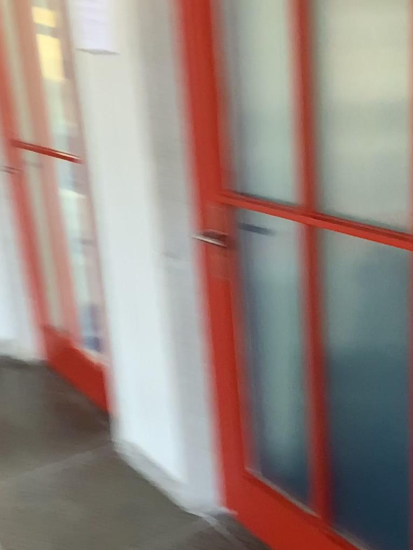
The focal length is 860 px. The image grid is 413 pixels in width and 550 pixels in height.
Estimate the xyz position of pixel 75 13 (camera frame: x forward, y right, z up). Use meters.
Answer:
(2.61, -0.39, 0.78)

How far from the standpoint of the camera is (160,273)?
2598mm

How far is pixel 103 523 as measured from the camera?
2786 mm

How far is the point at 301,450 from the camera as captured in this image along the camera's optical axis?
7.56 ft

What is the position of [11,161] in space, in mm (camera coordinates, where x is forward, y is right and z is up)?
(3691, -828, 480)

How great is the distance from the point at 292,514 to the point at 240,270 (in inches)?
29.5

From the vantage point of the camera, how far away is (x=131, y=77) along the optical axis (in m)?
2.50

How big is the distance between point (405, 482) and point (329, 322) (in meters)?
0.42

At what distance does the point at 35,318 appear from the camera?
3.84 m

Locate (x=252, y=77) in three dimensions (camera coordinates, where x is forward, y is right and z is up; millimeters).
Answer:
(2119, 113, 483)

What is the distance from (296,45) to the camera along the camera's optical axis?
6.32 ft

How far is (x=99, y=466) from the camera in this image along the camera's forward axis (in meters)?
3.13

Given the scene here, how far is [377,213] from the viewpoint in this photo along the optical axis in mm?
1899

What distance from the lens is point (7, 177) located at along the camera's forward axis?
12.4ft
